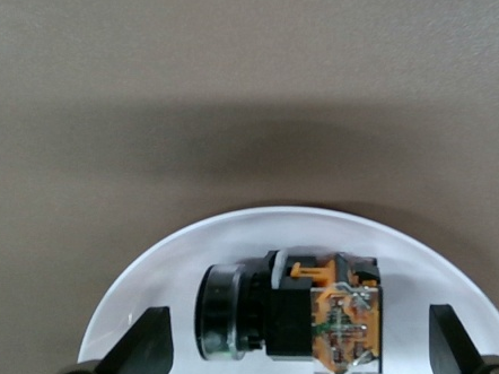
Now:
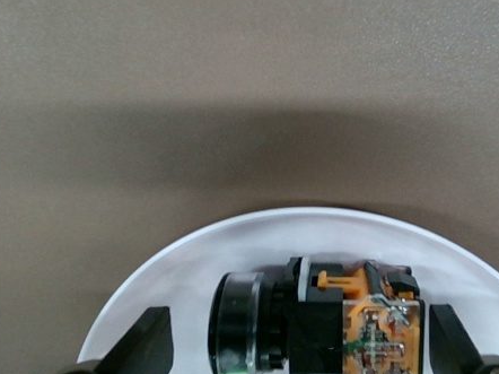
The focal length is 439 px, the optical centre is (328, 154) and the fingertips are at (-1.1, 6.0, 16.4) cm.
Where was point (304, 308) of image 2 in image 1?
[278, 295]
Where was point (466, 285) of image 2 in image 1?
[424, 274]
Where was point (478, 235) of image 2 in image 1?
[437, 230]
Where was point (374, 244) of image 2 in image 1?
[345, 239]
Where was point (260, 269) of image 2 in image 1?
[242, 261]
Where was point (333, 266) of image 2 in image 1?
[307, 258]
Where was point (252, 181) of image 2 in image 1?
[236, 182]
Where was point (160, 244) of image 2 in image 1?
[153, 240]
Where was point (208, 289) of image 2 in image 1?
[195, 280]
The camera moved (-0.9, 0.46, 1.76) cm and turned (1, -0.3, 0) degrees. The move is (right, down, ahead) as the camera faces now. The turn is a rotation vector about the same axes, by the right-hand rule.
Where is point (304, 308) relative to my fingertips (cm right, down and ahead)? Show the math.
In image 1: (278, 295)
Lens distortion: small
Corrected for the turn = (278, 295) rotated by (-1, 0.3, 0) degrees = (280, 303)
Parallax in x = 280 - 304 = -24 px
Pixels from centre = 280 - 328 = -48 px
Depth = (focal length * move right - pixels from centre * move ahead) / parallax = (439 * (-0.9) - (-48) * 1.76) / (-24) = (-395.1 - (-84.48)) / (-24) = -310.62 / (-24) = 12.9 cm
Right of the camera = (x - centre x) * depth / focal length = (304 - 328) * 12.9 / 439 = -0.7 cm
Down from the camera = (y - centre y) * depth / focal length = (308 - 154) * 12.9 / 439 = 4.5 cm
From the fingertips = (right, down, depth) - fingertips = (-0.7, 4.5, 12.9) - (-1.1, 6.0, 16.4) = (0.4, -1.5, -3.5) cm
If I closed now, would that point be between the fingertips? maybe
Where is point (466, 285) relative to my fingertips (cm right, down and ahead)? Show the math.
In image 1: (424, 274)
Lens distortion: small
Corrected for the turn = (424, 274) rotated by (-1, 0.3, 0) degrees = (427, 282)
Parallax in x = 427 - 466 = -39 px
Pixels from centre = 427 - 328 = 99 px
Depth = (focal length * move right - pixels from centre * move ahead) / parallax = (439 * (-0.9) - 99 * 1.76) / (-39) = (-395.1 - 174.24) / (-39) = -569.34 / (-39) = 14.6 cm
Right of the camera = (x - centre x) * depth / focal length = (466 - 328) * 14.6 / 439 = 4.6 cm
Down from the camera = (y - centre y) * depth / focal length = (285 - 154) * 14.6 / 439 = 4.4 cm
From the fingertips = (right, down, depth) - fingertips = (4.6, 4.4, 14.6) - (-1.1, 6.0, 16.4) = (5.7, -1.6, -1.8) cm
If I closed now, would that point be between the fingertips? no
